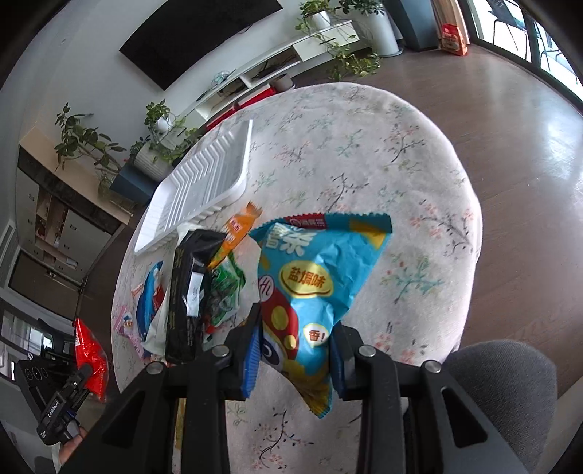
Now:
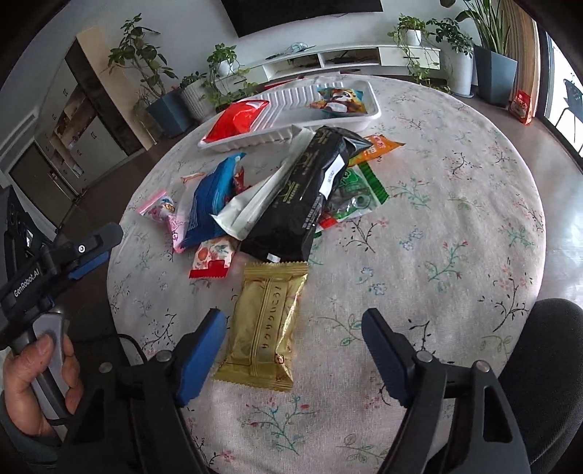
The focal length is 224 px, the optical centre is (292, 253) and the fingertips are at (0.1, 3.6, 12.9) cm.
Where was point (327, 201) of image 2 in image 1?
[206, 309]
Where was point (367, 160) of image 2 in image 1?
[232, 249]
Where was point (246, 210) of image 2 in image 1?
[158, 334]
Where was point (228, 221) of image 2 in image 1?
[151, 345]
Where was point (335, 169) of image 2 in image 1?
[196, 285]
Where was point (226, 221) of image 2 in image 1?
[151, 344]
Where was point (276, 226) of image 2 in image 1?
[174, 347]
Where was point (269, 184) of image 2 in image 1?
[163, 311]
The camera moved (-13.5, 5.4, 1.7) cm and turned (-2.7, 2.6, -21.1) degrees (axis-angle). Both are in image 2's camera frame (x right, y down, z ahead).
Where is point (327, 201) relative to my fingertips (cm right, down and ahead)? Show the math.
Same point in image 1: (206, 309)
Lens distortion: too large to triangulate
Depth by eye ≈ 17.0 cm
Right of the camera ≈ 2.8 cm
Down from the camera ≈ -4.1 cm
Offset = (right, down, depth) - fingertips = (2.8, -4.1, 17.0) - (0.1, 3.6, 12.9) = (2.7, -7.7, 4.1) cm
If I closed now, would that point be between the fingertips? no
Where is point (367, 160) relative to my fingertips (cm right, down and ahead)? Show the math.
Same point in image 1: (232, 249)
Lens distortion: noticeable, but triangulation still works here
Corrected for the turn = (232, 249) rotated by (2.7, -2.6, 21.1) degrees = (228, 215)
Disparity in x = 228 - 367 = -139 px
Pixels from centre = 228 - 292 = -64 px
Depth = (focal length * move right - pixels from centre * move ahead) / disparity = (224 * (-13.5) - (-64) * 1.7) / (-139) = (-3024 - (-108.8)) / (-139) = -2915.2 / (-139) = 21.0 cm
Right of the camera ≈ 7.8 cm
Down from the camera ≈ -9.6 cm
Offset = (right, down, depth) - fingertips = (7.8, -9.6, 21.0) - (0.1, 3.6, 12.9) = (7.7, -13.2, 8.1) cm
If I closed now, would that point be between the fingertips? no
